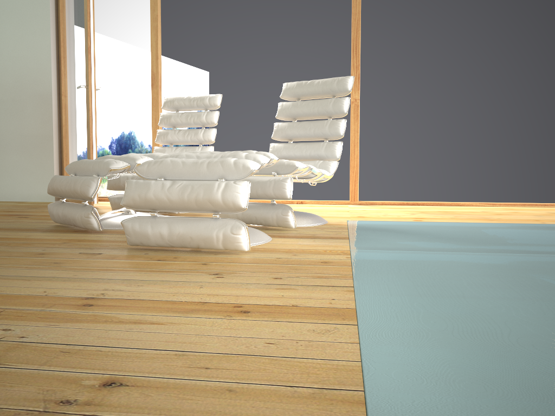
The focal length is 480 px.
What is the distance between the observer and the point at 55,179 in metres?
2.78

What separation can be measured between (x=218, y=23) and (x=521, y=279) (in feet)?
12.2

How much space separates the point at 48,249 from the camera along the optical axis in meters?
2.07

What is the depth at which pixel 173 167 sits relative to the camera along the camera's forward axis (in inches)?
82.7

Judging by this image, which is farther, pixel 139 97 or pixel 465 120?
pixel 139 97

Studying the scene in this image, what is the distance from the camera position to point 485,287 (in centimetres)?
145

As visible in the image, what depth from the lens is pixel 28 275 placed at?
62.5 inches

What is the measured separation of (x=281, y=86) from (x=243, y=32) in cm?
61

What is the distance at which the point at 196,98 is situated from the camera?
13.5 ft

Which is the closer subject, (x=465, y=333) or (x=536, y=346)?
(x=536, y=346)

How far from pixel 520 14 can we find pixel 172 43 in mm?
3113

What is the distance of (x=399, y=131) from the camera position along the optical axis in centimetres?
432

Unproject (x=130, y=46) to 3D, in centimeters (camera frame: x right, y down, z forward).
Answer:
(-745, -749, 2442)

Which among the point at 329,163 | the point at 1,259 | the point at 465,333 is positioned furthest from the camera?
the point at 329,163

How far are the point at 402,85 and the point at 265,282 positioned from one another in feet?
10.7

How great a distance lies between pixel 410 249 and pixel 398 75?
261 cm

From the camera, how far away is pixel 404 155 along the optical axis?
14.2 ft

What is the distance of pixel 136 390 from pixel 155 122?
4044mm

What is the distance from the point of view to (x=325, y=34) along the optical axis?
4.35 metres

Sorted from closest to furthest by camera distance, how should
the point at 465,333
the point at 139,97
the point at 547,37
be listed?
the point at 465,333 < the point at 547,37 < the point at 139,97

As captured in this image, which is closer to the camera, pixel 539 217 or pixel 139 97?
pixel 539 217

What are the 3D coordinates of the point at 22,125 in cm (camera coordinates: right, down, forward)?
(-246, -65, 463)

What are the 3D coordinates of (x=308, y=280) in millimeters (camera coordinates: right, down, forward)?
(98, 276, 1530)
